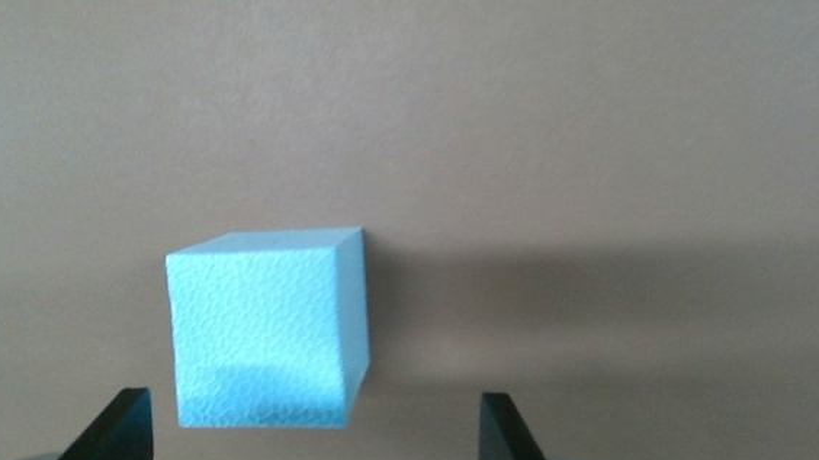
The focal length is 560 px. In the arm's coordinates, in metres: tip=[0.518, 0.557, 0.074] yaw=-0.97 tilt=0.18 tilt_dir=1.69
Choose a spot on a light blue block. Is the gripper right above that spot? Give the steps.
Light blue block: at (269, 305)
Spot straight below the gripper: (331, 384)
Gap right in the image ~ -0.020 m
Gap up in the image ~ 0.025 m
Image right, in the arm's axes = (cos(yaw), sin(yaw)) = (cos(-0.97), sin(-0.97)) = (0.565, -0.825)
Image up, in the arm's axes = (-sin(yaw), cos(yaw)) = (0.825, 0.565)
Move = gap right * image right + gap up * image up = -0.020 * (0.565, -0.825) + 0.025 * (0.825, 0.565) = (0.009, 0.031) m
Target = tip + move = (0.518, 0.557) + (0.009, 0.031) = (0.527, 0.588) m
Distance to move = sqrt(0.009**2 + 0.031**2) = 0.032 m
Lined up (within 0.02 m)? 0.032 >= 0.02, so no
